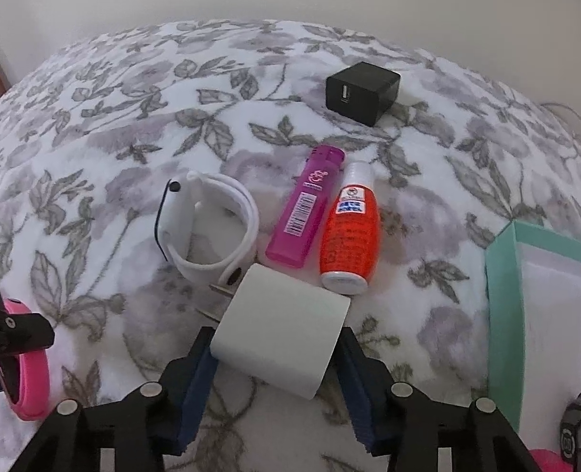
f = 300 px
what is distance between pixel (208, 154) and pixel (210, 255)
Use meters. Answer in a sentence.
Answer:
Measured point to point, pixel (208, 154) and pixel (210, 255) are 0.079 meters apart.
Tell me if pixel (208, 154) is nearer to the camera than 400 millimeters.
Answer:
yep
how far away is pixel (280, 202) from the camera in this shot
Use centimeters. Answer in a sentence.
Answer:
The camera sees pixel (280, 202) at a depth of 16.9 centimeters.
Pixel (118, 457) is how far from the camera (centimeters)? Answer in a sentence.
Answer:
The range from the camera to pixel (118, 457) is 4.4 centimeters.
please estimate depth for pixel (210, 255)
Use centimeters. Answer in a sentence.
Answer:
Pixel (210, 255) appears at a camera distance of 15.1 centimeters.
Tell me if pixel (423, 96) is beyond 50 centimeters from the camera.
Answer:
nope
